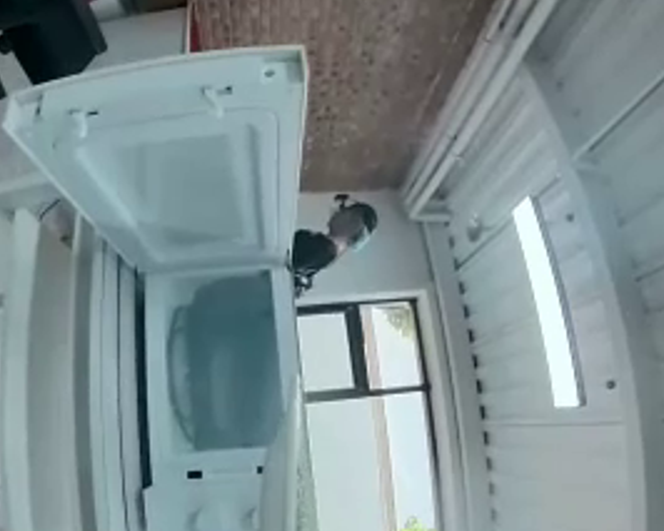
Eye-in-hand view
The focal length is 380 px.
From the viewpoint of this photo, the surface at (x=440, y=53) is 2.4 m away.
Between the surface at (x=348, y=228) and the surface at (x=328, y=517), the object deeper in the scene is the surface at (x=328, y=517).
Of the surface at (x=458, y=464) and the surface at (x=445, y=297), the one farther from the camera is the surface at (x=445, y=297).
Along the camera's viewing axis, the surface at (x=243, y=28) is 2.0 m out.
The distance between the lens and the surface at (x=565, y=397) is 1.6 m.
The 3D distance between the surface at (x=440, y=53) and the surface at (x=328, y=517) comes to 3.6 m.
